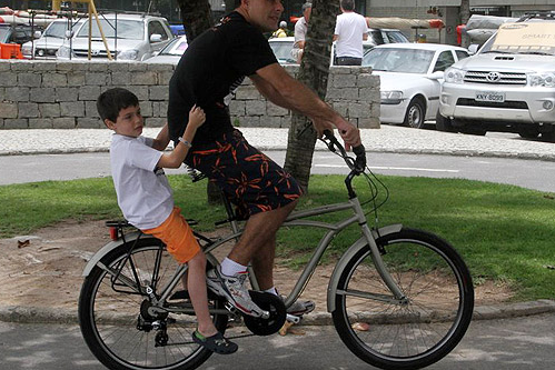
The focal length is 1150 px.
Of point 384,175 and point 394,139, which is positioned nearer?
point 384,175

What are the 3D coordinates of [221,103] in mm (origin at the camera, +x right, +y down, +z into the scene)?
(-258, -377, 5335)

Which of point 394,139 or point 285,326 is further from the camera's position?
point 394,139

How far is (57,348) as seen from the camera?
602cm

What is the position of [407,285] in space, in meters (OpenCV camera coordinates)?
(0.65, 0.50, 5.72)

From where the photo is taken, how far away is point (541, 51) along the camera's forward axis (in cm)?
1775

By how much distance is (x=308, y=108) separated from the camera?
206 inches

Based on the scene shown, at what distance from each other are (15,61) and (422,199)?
31.8 ft

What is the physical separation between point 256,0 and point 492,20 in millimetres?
22009

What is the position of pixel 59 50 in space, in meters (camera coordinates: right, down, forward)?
(-4.79, -2.96, 25.23)

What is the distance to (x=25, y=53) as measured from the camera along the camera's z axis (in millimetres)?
28147

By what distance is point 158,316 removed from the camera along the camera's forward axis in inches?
215

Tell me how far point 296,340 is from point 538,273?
80.6 inches

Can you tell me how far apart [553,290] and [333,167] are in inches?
286

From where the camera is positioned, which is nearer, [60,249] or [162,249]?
[162,249]

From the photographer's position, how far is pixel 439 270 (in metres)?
5.58

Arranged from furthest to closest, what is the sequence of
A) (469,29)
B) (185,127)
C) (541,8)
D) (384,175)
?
(541,8) → (469,29) → (384,175) → (185,127)

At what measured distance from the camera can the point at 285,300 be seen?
218 inches

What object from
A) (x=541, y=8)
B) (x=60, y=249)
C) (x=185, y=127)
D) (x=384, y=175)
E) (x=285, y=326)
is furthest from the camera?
(x=541, y=8)

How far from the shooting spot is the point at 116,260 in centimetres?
538

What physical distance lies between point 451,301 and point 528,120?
1168 centimetres

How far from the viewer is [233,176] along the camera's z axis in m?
5.29

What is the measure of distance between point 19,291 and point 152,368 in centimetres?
197
